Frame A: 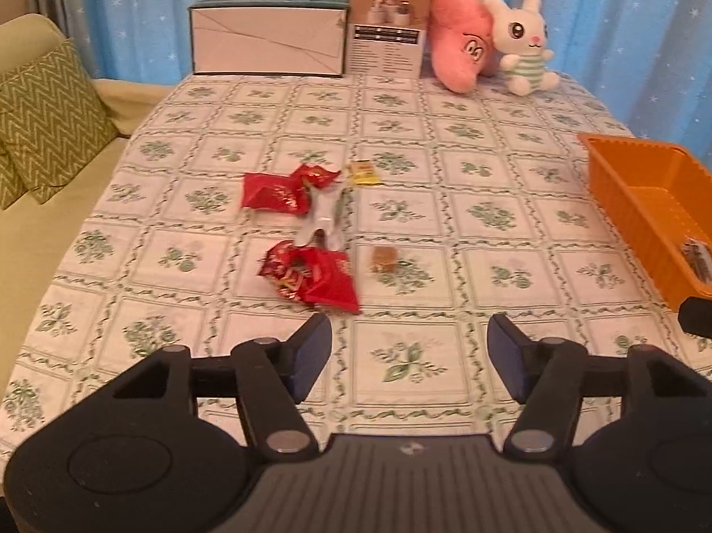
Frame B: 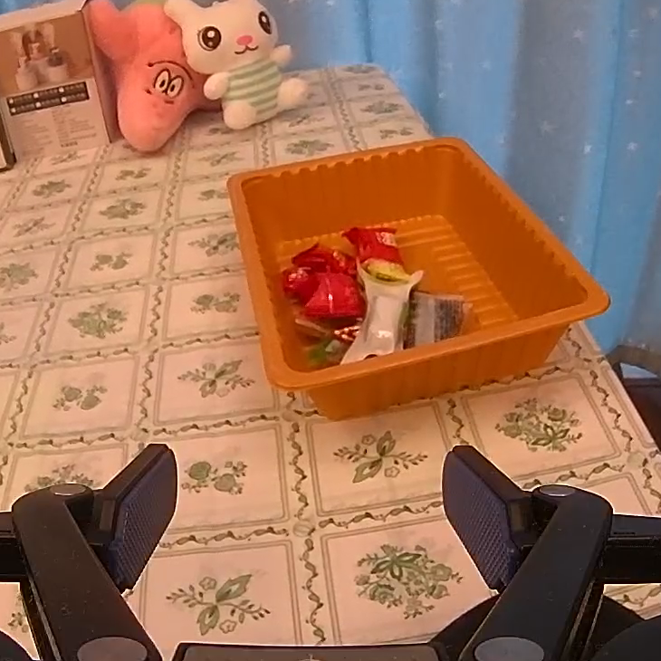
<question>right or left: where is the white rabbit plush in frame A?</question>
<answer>Right.</answer>
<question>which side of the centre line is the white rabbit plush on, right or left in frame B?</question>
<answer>Left.</answer>
